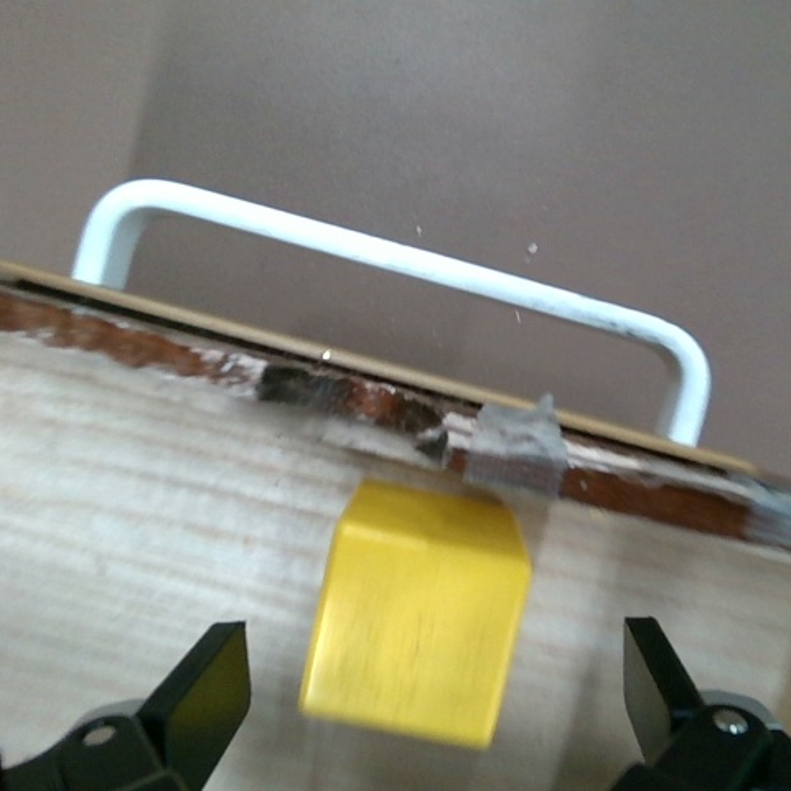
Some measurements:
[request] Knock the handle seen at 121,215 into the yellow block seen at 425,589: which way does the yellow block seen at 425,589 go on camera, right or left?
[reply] right
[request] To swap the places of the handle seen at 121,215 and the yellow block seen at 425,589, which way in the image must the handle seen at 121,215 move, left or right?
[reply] right
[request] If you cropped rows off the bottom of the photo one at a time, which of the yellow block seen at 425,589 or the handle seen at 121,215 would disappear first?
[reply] the yellow block
